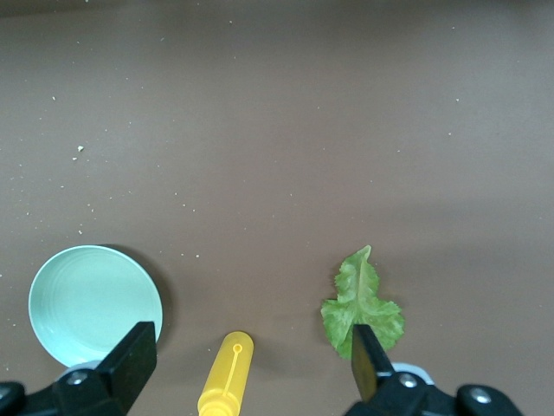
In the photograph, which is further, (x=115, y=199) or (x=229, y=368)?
(x=115, y=199)

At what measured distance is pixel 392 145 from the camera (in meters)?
0.46

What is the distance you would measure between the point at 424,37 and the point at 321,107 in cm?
16.3

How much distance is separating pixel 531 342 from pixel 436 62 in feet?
1.40

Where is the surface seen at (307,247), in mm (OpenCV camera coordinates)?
(41, 54, 485)

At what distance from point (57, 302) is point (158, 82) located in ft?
1.17

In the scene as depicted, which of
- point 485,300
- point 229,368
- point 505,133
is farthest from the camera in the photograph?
point 485,300

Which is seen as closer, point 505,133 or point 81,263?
point 505,133

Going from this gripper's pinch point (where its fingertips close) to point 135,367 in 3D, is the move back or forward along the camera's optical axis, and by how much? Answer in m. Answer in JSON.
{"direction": "back", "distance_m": 0.036}

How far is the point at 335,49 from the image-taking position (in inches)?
17.69

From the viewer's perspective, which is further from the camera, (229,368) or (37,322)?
(37,322)

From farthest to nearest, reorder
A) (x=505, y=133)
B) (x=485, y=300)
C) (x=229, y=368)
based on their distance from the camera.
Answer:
(x=485, y=300) > (x=505, y=133) > (x=229, y=368)

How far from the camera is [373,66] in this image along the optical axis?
450 mm

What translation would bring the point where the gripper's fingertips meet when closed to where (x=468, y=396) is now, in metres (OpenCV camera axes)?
(0.065, -0.006, -0.068)

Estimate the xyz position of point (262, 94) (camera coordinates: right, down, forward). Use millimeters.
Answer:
(-23, -158, 460)

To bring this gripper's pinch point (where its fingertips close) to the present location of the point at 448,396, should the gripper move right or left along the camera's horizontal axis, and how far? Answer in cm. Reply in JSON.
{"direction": "right", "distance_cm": 6.4}

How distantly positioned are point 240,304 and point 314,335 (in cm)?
12.1

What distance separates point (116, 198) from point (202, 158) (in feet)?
0.46

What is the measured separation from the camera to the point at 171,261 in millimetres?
495

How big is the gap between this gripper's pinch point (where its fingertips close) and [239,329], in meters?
0.37

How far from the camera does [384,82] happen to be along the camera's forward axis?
1.484 feet

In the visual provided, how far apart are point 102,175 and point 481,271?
56.6 cm

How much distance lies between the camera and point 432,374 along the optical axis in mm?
503

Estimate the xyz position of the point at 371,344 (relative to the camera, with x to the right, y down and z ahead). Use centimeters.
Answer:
(3.5, 5.2, 12.8)

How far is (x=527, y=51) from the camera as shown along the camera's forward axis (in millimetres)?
441

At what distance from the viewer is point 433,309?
0.49 meters

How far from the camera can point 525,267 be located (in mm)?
477
